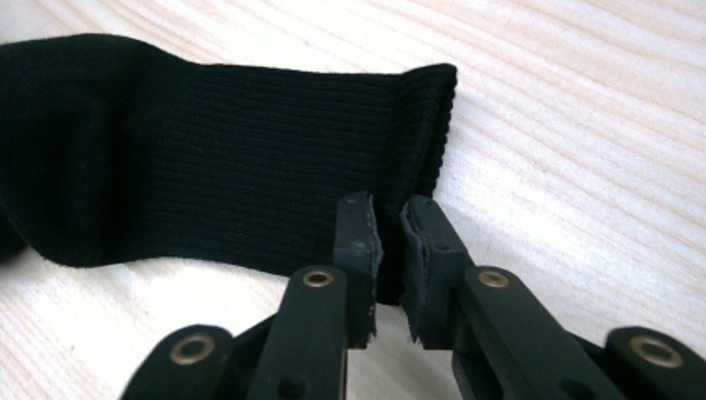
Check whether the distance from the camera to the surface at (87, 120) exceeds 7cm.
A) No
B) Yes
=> B
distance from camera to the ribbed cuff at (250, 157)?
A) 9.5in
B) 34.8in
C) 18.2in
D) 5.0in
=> D
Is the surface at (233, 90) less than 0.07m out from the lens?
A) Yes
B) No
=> B
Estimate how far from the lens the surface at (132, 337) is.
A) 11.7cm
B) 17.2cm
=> A
